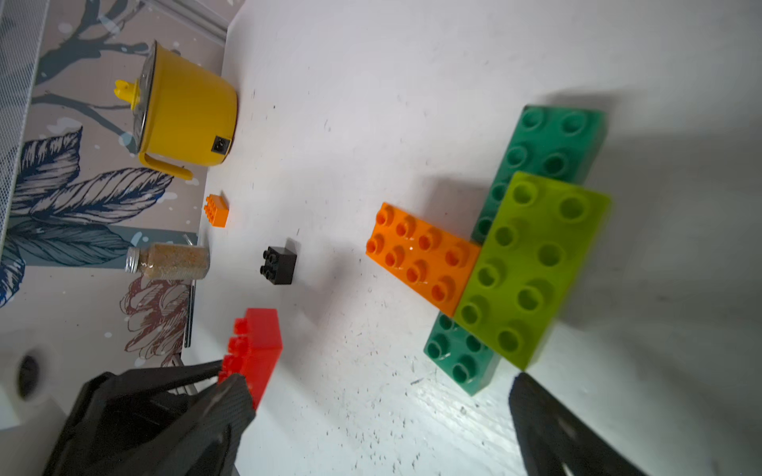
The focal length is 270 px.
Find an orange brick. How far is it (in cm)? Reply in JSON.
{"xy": [423, 256], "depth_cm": 13.3}
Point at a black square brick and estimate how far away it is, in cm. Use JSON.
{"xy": [278, 266], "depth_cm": 27.6}
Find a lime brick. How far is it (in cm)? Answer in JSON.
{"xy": [532, 264], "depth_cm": 9.8}
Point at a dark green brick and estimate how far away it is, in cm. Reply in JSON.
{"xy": [550, 141], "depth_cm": 11.4}
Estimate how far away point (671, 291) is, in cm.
10.0
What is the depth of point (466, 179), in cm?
16.1
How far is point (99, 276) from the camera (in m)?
0.536
